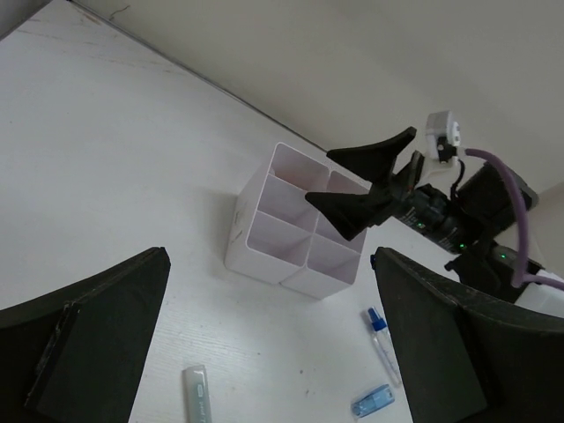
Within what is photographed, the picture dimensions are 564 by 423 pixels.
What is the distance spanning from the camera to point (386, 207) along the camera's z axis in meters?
0.37

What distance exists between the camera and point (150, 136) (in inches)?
21.14

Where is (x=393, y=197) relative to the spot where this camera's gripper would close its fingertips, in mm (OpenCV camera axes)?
(122, -36, 216)

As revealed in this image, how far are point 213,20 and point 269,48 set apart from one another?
110 millimetres

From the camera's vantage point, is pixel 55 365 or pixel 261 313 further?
pixel 261 313

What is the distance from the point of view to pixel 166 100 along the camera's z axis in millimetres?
595

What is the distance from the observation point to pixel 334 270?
1.864ft

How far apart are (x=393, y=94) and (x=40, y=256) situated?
65.4 cm

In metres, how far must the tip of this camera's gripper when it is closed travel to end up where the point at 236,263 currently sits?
0.34

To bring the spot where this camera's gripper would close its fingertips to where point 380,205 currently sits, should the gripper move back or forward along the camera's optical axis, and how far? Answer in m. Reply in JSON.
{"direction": "forward", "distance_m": 0.233}

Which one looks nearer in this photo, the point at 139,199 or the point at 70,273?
the point at 70,273

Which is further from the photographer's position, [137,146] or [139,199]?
[137,146]

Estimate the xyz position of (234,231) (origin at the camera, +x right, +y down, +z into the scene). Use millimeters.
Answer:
(-73, 22, 510)

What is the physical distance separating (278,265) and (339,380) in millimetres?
200

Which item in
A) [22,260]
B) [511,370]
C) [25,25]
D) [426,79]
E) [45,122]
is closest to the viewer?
[511,370]

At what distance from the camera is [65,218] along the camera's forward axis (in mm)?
405

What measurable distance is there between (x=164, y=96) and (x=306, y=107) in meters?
0.29

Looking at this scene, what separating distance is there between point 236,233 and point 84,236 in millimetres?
192

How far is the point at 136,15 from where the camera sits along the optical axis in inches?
24.51

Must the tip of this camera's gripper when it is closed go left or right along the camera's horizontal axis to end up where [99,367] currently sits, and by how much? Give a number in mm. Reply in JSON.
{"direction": "left", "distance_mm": 46}

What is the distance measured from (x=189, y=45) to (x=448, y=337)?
0.71 metres

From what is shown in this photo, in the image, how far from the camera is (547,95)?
0.67 m

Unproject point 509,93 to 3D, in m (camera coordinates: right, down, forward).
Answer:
(0.444, -0.241, 0.671)

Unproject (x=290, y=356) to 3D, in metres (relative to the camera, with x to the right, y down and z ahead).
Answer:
(0.008, 0.197, 0.483)

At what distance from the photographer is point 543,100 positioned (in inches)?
26.62

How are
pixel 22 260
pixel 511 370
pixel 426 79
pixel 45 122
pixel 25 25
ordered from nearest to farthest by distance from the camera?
1. pixel 511 370
2. pixel 22 260
3. pixel 45 122
4. pixel 25 25
5. pixel 426 79

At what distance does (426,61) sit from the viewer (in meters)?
0.64
